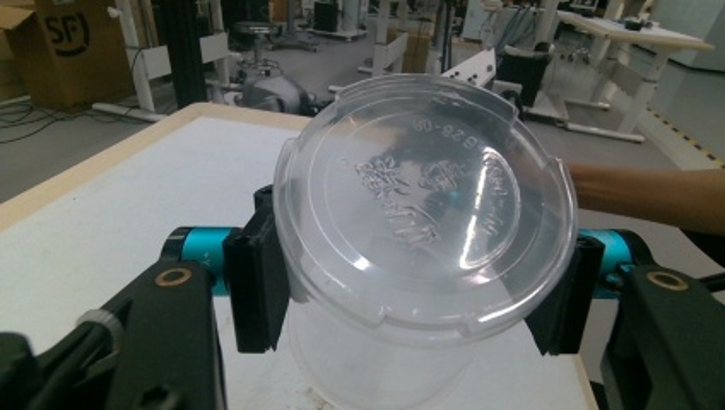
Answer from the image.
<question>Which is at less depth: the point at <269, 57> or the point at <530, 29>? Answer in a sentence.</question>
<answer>The point at <530, 29> is in front.</answer>
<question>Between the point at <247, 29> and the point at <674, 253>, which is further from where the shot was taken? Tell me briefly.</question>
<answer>Farther: the point at <247, 29></answer>
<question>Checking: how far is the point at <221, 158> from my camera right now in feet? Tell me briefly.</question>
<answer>1.6 feet, roughly.</answer>
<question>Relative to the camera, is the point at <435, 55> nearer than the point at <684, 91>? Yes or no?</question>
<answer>Yes</answer>
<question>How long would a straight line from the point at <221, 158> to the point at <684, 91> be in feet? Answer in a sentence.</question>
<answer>They're about 16.6 feet apart.</answer>
